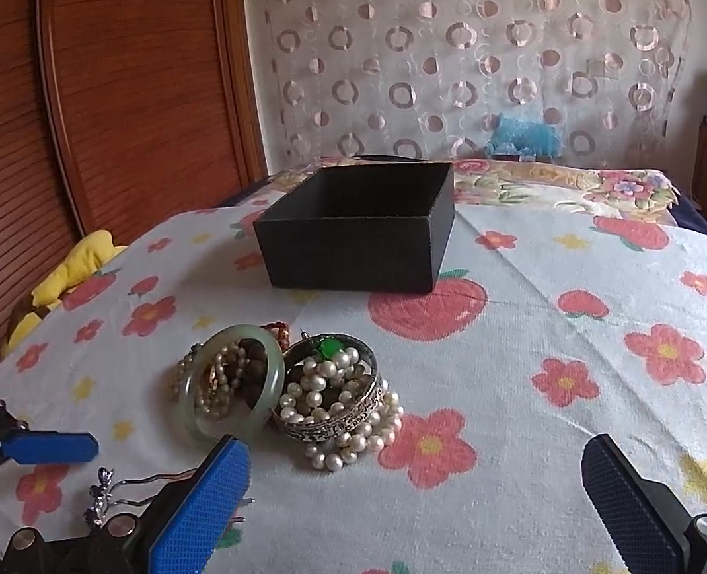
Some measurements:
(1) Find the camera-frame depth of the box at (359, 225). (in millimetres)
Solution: about 261 millimeters
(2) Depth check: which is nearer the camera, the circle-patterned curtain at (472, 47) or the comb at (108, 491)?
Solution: the comb
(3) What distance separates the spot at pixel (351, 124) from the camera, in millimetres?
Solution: about 2180 millimeters
